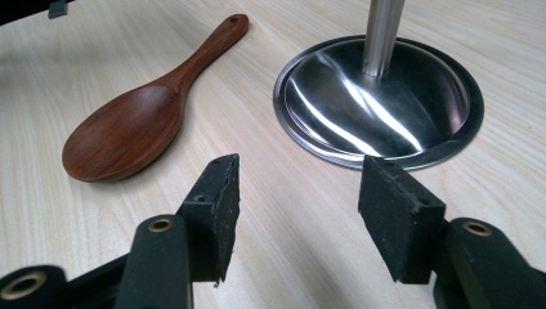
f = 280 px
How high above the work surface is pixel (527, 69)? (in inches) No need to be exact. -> Relative to the work surface, the height of pixel (527, 69) is 0 in.
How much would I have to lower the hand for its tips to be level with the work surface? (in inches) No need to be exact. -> The tool tip's height over the work surface is 2 in.
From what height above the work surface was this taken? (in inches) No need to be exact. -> The camera is 6 in above the work surface.
